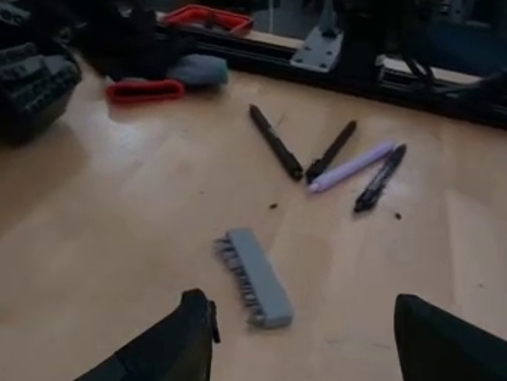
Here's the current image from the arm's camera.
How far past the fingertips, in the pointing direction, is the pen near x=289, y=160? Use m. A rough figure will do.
0.31 metres

